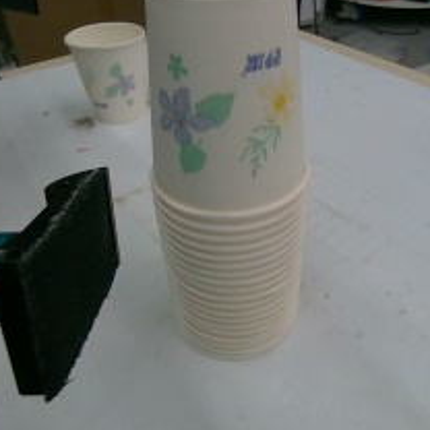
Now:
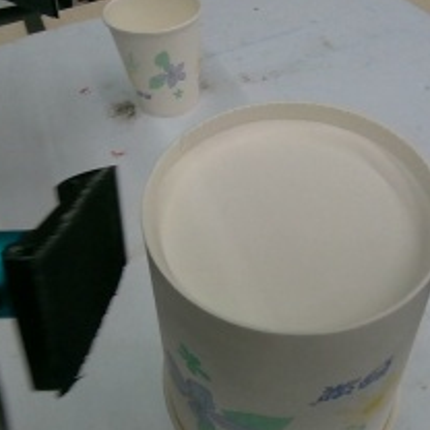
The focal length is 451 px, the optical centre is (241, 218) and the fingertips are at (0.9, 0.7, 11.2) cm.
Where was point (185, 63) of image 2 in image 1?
[134, 74]
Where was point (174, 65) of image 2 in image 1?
[126, 75]
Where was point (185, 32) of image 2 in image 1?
[134, 47]
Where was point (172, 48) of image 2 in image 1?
[124, 61]
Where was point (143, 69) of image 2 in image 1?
[100, 80]
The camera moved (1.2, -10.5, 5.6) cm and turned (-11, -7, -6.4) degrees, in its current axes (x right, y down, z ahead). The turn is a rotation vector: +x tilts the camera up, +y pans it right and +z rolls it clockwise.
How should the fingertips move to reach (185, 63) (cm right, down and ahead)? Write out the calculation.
Match in image 1: (134, 74)
Lens distortion: small
Without the rotation = (134, 74) rotated by (11, 7, 6.4) degrees = (207, -34)
Parallax in y = -34 - 63 = -97 px
Pixels from centre = -34 - 218 = -252 px
Depth = (focal length × move down - pixels from centre × move ahead) / parallax = (451 × (-10.5) - (-252) × 5.6) / (-97) = (-4735.5 - (-1411.2)) / (-97) = -3324.3 / (-97) = 34.3 cm
Right of the camera = (x - centre x) × depth / focal length = (185 - 241) × 34.3 / 451 = -4.3 cm
Down from the camera = (y - centre y) × depth / focal length = (63 - 218) × 34.3 / 451 = -11.8 cm
From the fingertips = (right, down, depth) - fingertips = (-4.3, -11.8, 34.3) - (0.9, 0.7, 11.2) = (-5.2, -12.5, 23.1) cm
If I closed now, would that point be between the fingertips? no
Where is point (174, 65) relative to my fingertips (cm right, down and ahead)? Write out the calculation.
Match in image 1: (126, 75)
Lens distortion: small
Without the rotation = (126, 75) rotated by (11, 7, 6.4) degrees = (198, -33)
Parallax in y = -33 - 65 = -98 px
Pixels from centre = -33 - 218 = -251 px
Depth = (focal length × move down - pixels from centre × move ahead) / parallax = (451 × (-10.5) - (-251) × 5.6) / (-98) = (-4735.5 - (-1405.6)) / (-98) = -3329.9 / (-98) = 34.0 cm
Right of the camera = (x - centre x) × depth / focal length = (174 - 241) × 34.0 / 451 = -5.1 cm
Down from the camera = (y - centre y) × depth / focal length = (65 - 218) × 34.0 / 451 = -11.5 cm
From the fingertips = (right, down, depth) - fingertips = (-5.1, -11.5, 34.0) - (0.9, 0.7, 11.2) = (-6.0, -12.2, 22.8) cm
If I closed now, would that point be between the fingertips? no
